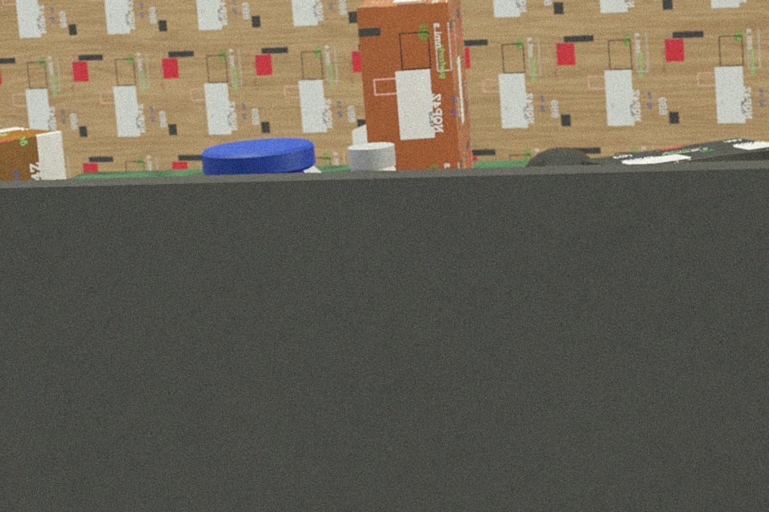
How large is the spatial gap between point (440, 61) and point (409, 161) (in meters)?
0.073

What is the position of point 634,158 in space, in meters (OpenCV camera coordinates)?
(0.172, -0.067, 1.602)

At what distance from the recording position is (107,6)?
5109 mm

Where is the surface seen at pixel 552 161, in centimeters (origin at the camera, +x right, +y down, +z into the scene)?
(12.5, -7.1, 174.1)

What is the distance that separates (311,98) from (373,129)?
334.8 centimetres

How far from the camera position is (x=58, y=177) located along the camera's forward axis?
5.468ft

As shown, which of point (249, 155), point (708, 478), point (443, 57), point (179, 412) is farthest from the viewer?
point (443, 57)

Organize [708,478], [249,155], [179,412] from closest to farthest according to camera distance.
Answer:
[708,478] → [179,412] → [249,155]

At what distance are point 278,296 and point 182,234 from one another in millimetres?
48

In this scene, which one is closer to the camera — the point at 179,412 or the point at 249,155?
the point at 179,412

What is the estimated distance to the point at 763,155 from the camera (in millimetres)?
1468

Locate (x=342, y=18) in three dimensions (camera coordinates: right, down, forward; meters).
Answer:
(-0.088, -0.500, 4.887)

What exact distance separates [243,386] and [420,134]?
2.231ft

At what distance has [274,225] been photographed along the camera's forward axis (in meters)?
0.936

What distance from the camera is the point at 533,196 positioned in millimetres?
897

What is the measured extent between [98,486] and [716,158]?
59.9 cm

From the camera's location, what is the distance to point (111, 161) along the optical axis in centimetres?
518.3

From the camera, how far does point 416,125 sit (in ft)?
5.298

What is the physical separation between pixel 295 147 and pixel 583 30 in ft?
10.887

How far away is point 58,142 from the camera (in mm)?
1664

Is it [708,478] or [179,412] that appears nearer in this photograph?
[708,478]

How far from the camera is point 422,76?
160.8cm
